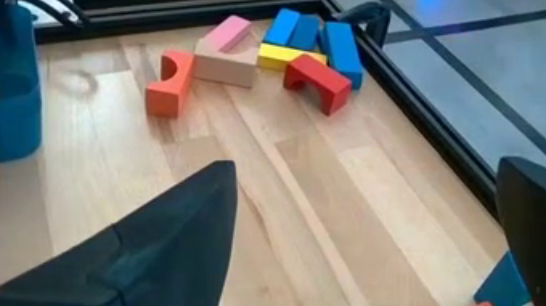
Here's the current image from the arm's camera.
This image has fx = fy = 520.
* **the bare wooden block at (225, 68) offset left or right of the gripper:** 3.7 inches left.
* **the red block at (304, 71) approach depth from the gripper tips:** 15.4 inches.
* **end effector to the bare wooden block at (225, 68) axial:** 15.4 inches.
